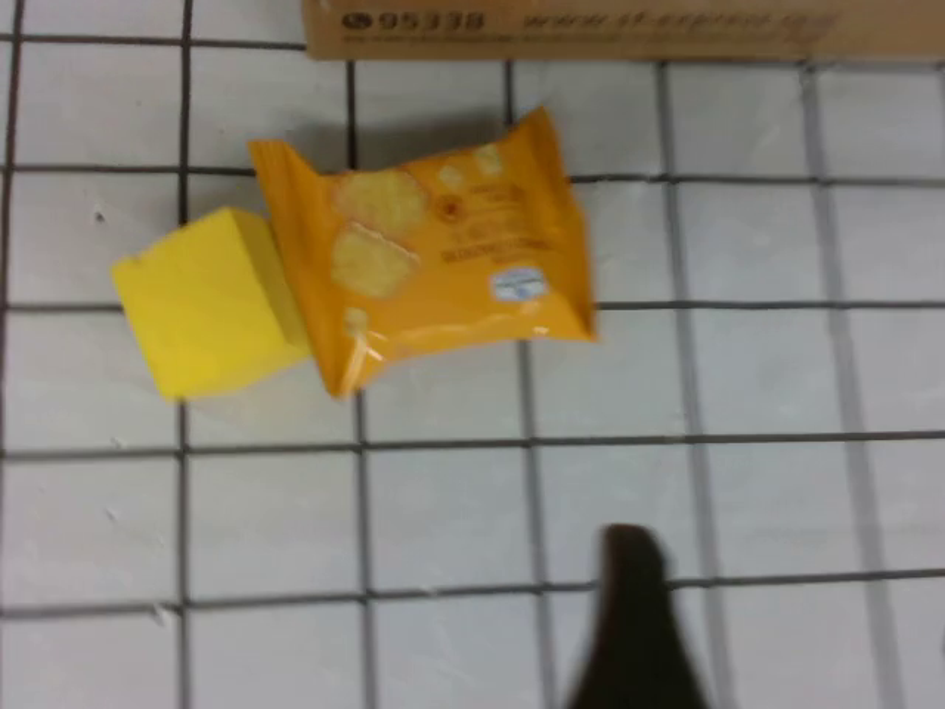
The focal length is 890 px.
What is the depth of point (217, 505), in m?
0.25
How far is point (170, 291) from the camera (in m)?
0.22
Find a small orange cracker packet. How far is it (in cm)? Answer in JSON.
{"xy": [428, 244], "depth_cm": 24.0}
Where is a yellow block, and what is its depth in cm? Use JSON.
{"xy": [208, 303], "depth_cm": 22.2}
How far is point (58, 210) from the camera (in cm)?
26.0
